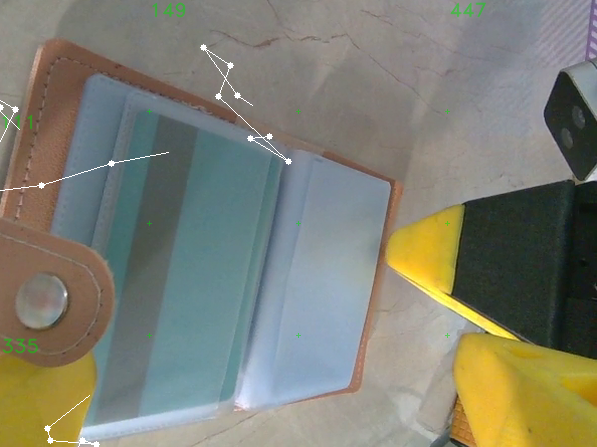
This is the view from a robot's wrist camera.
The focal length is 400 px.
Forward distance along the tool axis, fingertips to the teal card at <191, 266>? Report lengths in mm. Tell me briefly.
Approx. 30 millimeters.
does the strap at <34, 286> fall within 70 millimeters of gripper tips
yes
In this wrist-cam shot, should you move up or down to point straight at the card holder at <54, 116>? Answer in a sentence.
Camera frame says up.
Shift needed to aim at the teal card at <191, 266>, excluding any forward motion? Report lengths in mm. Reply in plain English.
Needs 24 millimeters left and 5 millimeters up to point at the teal card at <191, 266>.
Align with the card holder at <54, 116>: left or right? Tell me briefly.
My answer: left.
